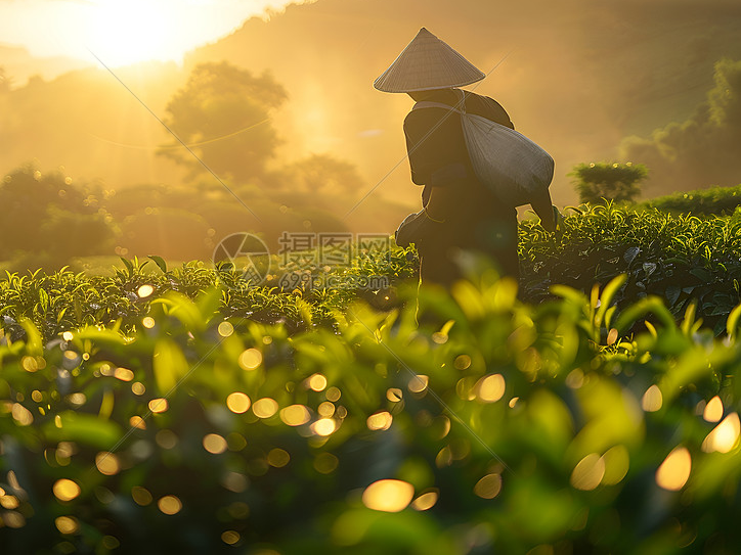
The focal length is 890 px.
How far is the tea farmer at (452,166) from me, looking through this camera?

Estimated at 3.3 m.

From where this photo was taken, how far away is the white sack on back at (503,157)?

3.3 m from the camera.

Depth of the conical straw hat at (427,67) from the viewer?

Depth: 3.3 m.

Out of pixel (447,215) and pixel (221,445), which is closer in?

Pixel (221,445) is closer.

